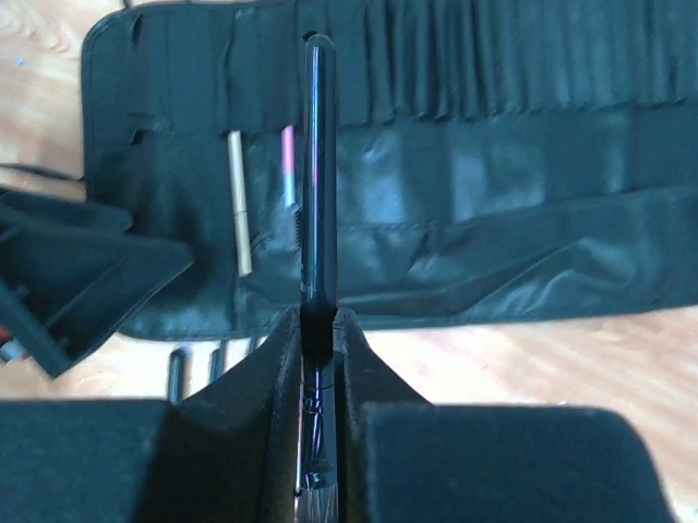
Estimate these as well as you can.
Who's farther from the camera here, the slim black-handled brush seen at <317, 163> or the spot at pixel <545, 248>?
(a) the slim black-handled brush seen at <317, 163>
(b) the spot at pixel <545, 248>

b

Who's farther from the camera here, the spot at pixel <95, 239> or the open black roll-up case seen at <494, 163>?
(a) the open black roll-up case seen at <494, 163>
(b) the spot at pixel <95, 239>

a

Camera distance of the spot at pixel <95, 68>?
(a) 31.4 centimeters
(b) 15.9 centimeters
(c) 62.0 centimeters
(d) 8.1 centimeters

a

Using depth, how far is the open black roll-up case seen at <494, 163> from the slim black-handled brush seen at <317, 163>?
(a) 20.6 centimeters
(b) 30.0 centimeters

a

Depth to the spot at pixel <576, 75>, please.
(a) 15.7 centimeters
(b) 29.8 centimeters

b

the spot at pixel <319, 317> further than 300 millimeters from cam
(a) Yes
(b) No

b

